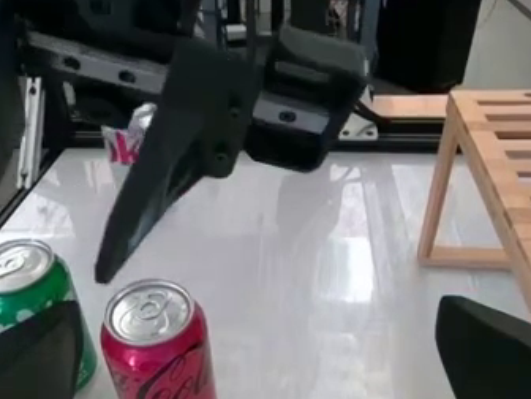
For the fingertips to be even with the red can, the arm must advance 15 cm.
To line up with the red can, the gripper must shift left.
